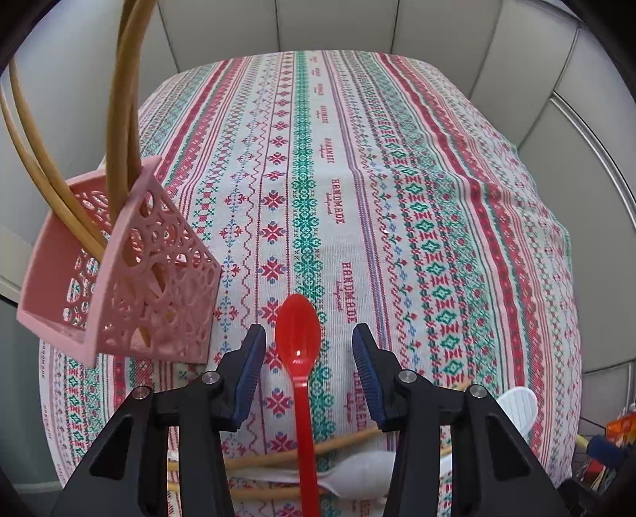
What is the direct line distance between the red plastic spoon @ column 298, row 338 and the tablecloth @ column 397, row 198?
about 5.3 inches
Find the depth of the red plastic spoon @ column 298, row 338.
about 5.4 inches
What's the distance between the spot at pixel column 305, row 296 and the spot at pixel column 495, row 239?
about 6.9 inches
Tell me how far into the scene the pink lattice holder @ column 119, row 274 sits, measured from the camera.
about 2.4 inches
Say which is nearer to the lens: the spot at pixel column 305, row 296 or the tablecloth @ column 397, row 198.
the spot at pixel column 305, row 296
